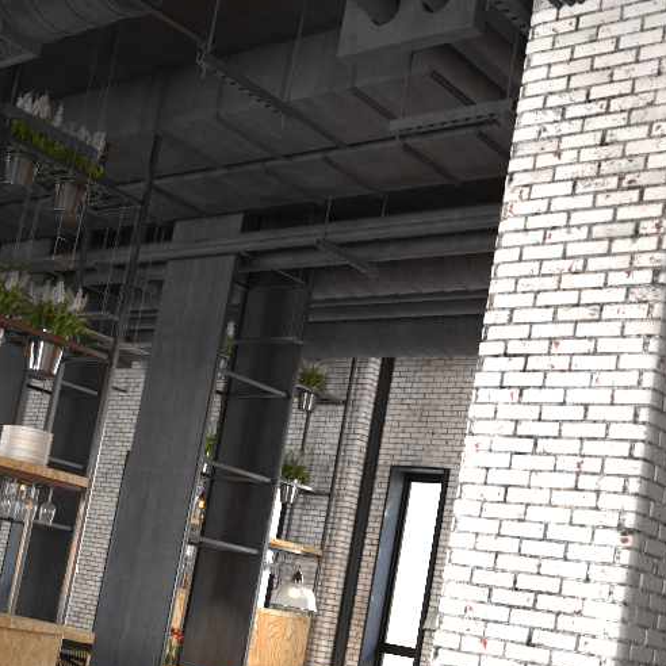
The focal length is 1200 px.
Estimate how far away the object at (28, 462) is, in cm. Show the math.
Edge pixels: (4, 456), (47, 464)
True size ≈ 29.8 cm
Size in pixels = √((47 - 4)² + (464 - 456)²) = 44 px
Distance = focal length · true size / size in pixels = 1200 · 29.8 / 44 = 812.7 cm
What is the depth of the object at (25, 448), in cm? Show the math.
Edge pixels: (0, 445), (48, 455)
True size ≈ 33.0 cm
Size in pixels = √((48 - 0)² + (455 - 445)²) = 49 px
Distance = focal length · true size / size in pixels = 1200 · 33.0 / 49 = 808.2 cm
